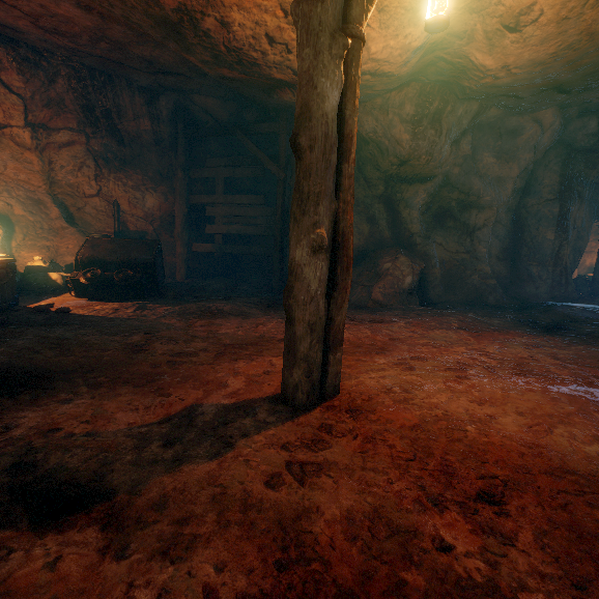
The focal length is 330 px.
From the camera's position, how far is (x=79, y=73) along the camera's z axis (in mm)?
7772

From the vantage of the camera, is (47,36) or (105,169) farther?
(105,169)

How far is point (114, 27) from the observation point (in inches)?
231

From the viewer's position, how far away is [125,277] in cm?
647

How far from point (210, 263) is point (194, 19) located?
6.93 metres

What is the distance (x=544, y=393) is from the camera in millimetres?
2909

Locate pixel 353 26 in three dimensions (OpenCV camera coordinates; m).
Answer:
(0.40, -2.03, 2.43)

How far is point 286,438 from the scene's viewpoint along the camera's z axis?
2301 millimetres

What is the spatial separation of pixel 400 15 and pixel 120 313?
6.42 meters

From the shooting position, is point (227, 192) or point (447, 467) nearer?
point (447, 467)

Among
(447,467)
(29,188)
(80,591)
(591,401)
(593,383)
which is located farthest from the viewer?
(29,188)

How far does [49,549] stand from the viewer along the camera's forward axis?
1.36 meters

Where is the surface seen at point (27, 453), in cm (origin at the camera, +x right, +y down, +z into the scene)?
(-165, 93, 203)

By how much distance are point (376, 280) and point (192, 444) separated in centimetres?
625

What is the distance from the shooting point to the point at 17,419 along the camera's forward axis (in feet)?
7.91

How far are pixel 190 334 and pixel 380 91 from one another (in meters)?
6.14

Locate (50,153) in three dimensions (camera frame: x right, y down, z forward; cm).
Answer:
(-655, -384, 872)

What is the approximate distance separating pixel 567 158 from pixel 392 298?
7.11 m

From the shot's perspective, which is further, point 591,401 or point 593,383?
point 593,383

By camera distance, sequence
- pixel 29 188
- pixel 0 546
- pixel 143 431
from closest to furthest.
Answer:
pixel 0 546
pixel 143 431
pixel 29 188

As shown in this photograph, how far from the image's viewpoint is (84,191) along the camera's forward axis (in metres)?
9.40

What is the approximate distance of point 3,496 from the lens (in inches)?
64.9

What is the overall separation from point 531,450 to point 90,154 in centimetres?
1122
